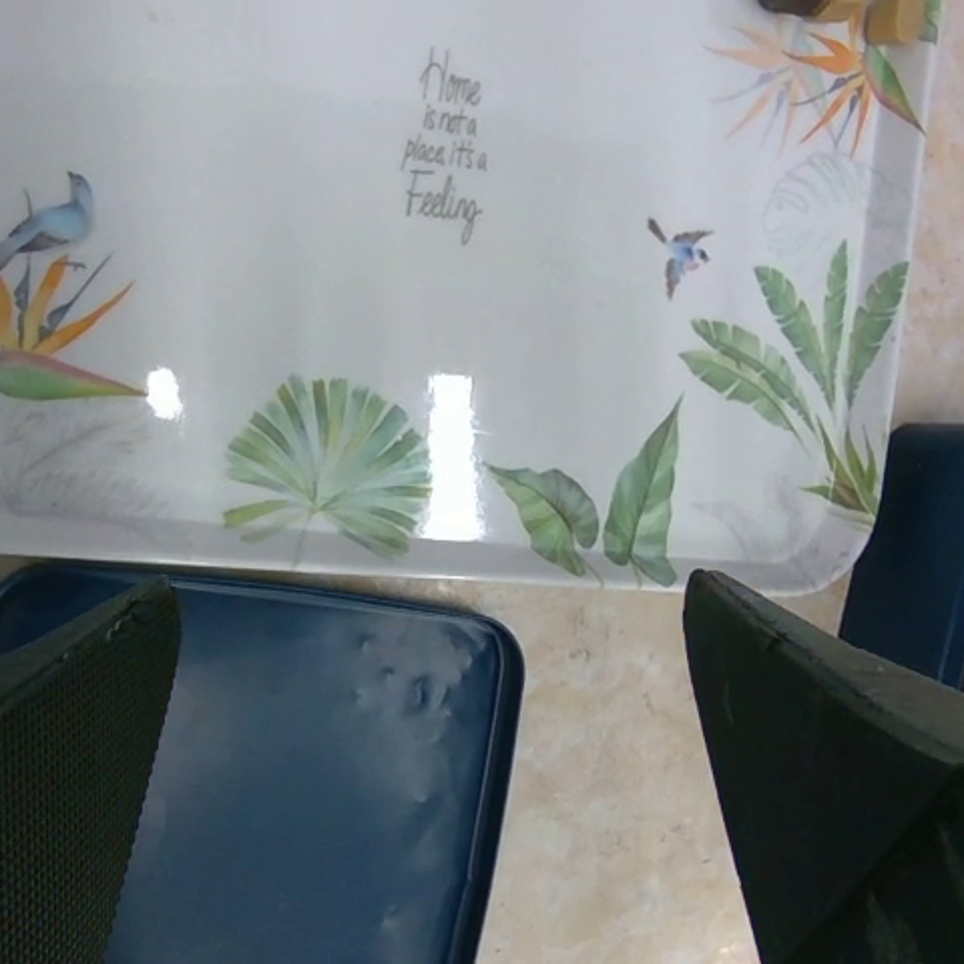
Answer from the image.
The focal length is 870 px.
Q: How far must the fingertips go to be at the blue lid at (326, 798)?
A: Measured from the fingertips, the blue lid at (326, 798) is 19 cm away.
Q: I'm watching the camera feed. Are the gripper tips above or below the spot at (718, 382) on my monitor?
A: In the camera image, the gripper tips are below the spot at (718, 382).
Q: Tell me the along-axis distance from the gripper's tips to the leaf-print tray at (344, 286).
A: The approach-axis offset between the TCP and the leaf-print tray is 16 cm.
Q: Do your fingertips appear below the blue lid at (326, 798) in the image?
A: No.
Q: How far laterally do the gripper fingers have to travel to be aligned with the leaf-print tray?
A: Measured sideways from the fingers, the position of the leaf-print tray is 3 cm left.
